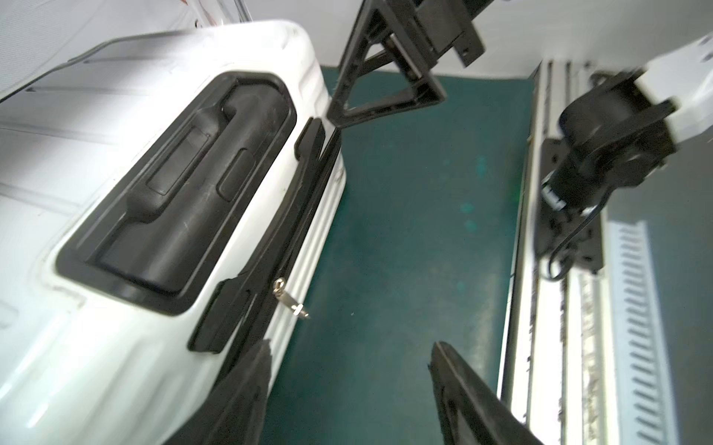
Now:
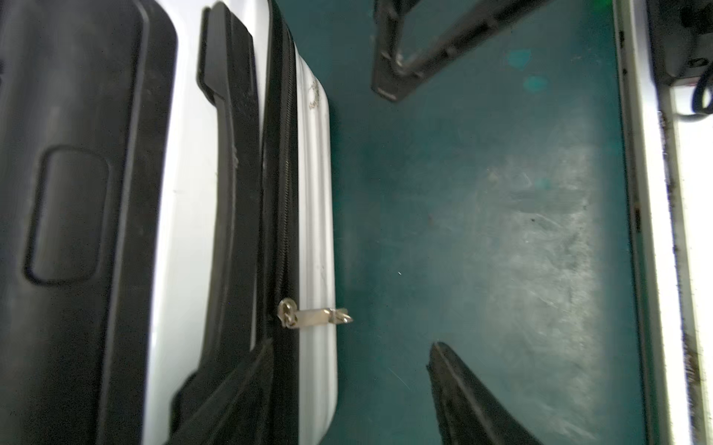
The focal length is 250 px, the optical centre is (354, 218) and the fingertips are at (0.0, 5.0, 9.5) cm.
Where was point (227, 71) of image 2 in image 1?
[312, 146]
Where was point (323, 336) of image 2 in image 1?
[288, 316]
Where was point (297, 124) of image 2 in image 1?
[325, 186]
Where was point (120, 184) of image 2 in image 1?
[253, 172]
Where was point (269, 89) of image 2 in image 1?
[320, 162]
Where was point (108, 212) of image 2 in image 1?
[243, 179]
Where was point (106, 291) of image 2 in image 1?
[229, 210]
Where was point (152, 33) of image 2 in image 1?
[285, 118]
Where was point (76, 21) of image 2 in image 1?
[269, 105]
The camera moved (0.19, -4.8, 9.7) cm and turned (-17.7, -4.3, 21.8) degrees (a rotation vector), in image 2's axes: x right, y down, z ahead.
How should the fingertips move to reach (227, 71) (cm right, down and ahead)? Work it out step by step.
Same point in image 1: (312, 146)
Lens distortion: small
Without the rotation = (312, 146) rotated by (17.7, 4.3, -21.8) degrees = (284, 76)
Parallax in x = 284 − 227 = 57 px
Pixels from centre = 284 − 354 = -70 px
Depth = (focal length × move right − pixels from centre × move ahead) / parallax = (250 × 0.19 − (-70) × 9.7) / 57 = (47.5 − (-679)) / 57 = 726.5 / 57 = 12.7 cm
Right of the camera ≈ -6.5 cm
Down from the camera ≈ -7.0 cm
Offset = (right, down, depth) − fingertips = (-6.5, -7.0, 12.7) − (0.0, 5.0, 9.5) = (-6.5, -12.0, 3.2) cm
Between the fingers? no
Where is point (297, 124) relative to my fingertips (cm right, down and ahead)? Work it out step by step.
Same point in image 1: (325, 186)
Lens distortion: small, but non-square pixels can throw off triangulation
Estimated depth ≈ 18.1 cm
Right of the camera ≈ -4.1 cm
Down from the camera ≈ -6.4 cm
Offset = (right, down, depth) − fingertips = (-4.1, -6.4, 18.1) − (0.0, 5.0, 9.5) = (-4.1, -11.4, 8.6) cm
Between the fingers? no
